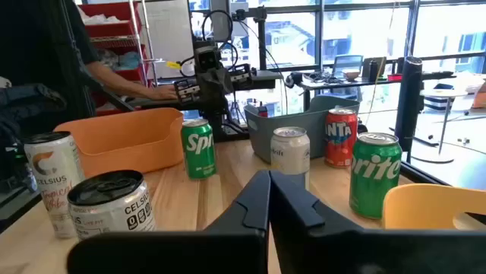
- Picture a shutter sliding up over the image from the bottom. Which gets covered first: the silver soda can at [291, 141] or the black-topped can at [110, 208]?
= the black-topped can
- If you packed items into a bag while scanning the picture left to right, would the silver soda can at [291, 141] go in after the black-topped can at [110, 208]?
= yes
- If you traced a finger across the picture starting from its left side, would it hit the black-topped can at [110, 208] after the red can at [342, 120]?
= no
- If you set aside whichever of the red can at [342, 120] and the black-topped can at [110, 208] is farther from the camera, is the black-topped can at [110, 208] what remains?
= yes
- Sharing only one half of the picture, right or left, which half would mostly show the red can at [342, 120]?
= right
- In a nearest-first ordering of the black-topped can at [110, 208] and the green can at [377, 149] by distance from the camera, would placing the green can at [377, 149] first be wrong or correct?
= wrong
